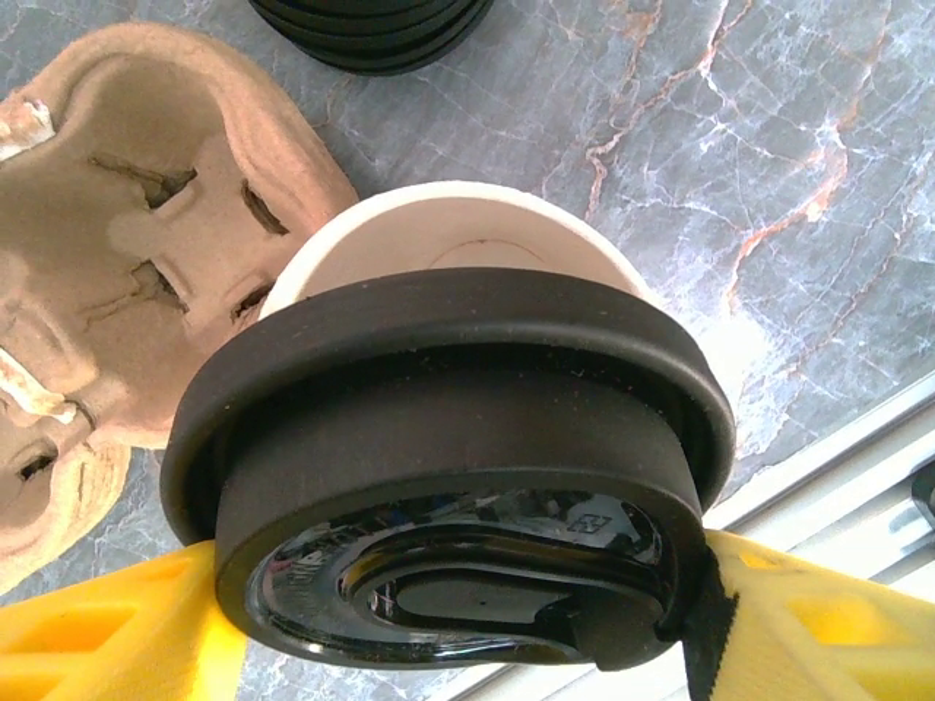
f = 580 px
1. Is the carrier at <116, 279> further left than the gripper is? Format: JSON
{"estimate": true}
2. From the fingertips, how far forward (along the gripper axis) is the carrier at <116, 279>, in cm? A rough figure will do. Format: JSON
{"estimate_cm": 11}
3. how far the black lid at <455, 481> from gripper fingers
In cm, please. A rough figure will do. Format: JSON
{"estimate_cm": 4}
